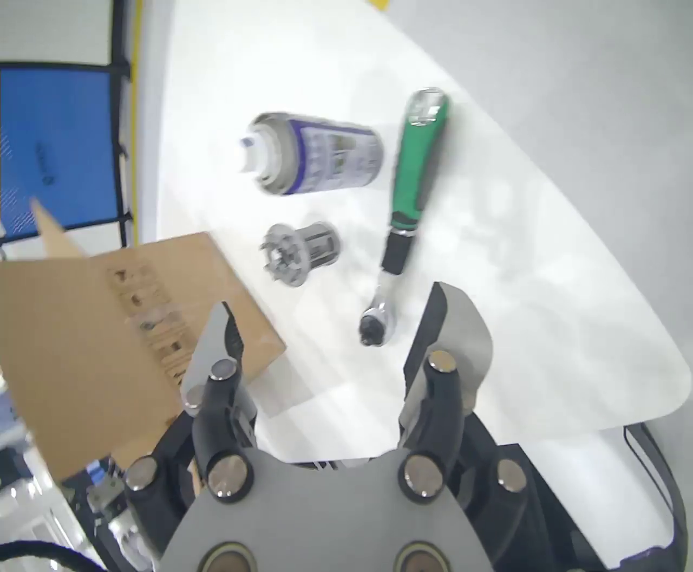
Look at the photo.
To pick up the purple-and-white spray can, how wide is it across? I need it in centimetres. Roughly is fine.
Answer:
4
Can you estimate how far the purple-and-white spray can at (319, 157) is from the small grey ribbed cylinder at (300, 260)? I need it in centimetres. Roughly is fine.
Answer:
9
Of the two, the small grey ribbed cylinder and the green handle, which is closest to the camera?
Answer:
green handle
